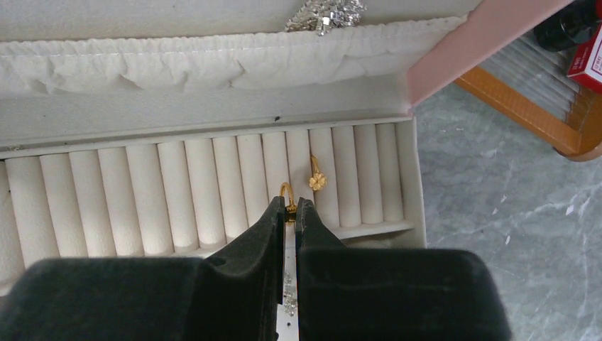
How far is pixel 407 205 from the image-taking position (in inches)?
7.23

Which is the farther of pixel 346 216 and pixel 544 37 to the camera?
pixel 544 37

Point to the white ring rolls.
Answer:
(177, 192)

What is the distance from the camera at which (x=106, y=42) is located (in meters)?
0.099

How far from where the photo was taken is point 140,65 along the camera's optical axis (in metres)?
0.107

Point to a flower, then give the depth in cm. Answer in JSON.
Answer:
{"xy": [316, 180], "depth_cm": 17.2}

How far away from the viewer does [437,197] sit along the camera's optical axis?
270 mm

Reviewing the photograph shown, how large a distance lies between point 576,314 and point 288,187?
341 mm

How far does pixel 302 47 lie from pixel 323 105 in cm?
4.7

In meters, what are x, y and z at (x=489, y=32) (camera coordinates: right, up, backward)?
(0.068, 0.051, -0.114)

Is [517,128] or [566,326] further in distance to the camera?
[566,326]

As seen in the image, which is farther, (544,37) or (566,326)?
(566,326)

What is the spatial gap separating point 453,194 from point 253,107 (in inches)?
8.05

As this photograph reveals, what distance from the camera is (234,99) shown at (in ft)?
0.492

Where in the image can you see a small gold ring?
(285, 187)

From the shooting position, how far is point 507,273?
289mm

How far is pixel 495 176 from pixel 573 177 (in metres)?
0.091

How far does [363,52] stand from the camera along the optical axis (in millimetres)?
126

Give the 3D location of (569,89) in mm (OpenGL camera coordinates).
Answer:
(239, 72, -277)

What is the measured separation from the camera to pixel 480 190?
0.278 meters
